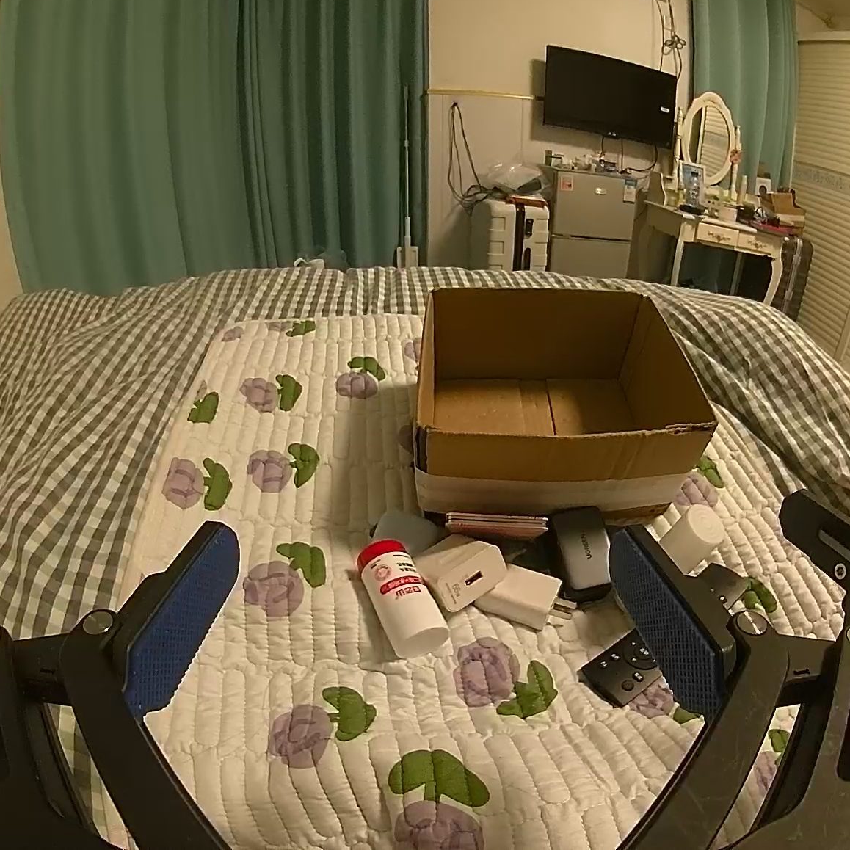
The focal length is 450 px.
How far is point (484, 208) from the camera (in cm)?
185.3
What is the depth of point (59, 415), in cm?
34.2
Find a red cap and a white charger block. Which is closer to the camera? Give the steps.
Red cap: at (380, 546), depth ≈ 28.8 cm
White charger block: at (698, 530), depth ≈ 23.0 cm
Comparison: 23.0 < 28.8
Closer to the camera: white charger block
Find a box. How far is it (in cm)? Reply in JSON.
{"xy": [551, 401], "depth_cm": 45.6}
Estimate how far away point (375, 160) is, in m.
2.07
